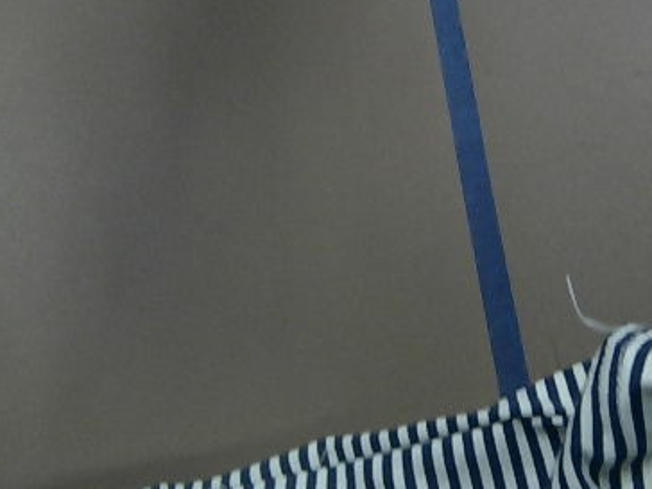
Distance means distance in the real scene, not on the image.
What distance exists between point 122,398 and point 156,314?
0.03 metres

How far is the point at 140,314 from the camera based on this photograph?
1.020 ft

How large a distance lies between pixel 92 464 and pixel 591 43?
226 mm

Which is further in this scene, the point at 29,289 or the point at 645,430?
the point at 29,289

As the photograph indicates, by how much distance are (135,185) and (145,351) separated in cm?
6.4

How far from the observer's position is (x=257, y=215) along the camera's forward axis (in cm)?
30.3

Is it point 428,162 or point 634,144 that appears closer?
point 634,144

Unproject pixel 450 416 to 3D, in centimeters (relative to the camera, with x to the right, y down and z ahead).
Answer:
(3.9, 5.3, 25.8)

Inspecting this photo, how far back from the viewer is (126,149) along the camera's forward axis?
0.33 m

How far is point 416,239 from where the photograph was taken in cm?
27.9

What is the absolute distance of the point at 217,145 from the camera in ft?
1.03

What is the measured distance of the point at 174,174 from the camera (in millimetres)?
319

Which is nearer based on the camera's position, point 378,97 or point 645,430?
point 645,430

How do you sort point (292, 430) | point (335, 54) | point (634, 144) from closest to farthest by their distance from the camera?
point (634, 144)
point (292, 430)
point (335, 54)

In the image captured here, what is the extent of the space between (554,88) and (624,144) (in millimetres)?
31

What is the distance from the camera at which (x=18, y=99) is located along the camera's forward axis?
1.162 feet

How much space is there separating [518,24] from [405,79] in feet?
0.15

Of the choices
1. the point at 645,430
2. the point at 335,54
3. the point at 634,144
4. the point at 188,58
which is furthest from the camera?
the point at 188,58

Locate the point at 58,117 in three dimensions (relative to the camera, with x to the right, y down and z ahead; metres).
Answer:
(-0.107, -0.051, 0.345)

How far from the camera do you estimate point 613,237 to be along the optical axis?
10.03 inches

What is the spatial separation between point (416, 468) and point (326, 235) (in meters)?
0.08

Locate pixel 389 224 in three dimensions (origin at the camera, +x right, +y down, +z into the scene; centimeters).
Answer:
(2.2, -0.7, 28.4)

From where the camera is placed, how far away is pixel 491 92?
28.1cm
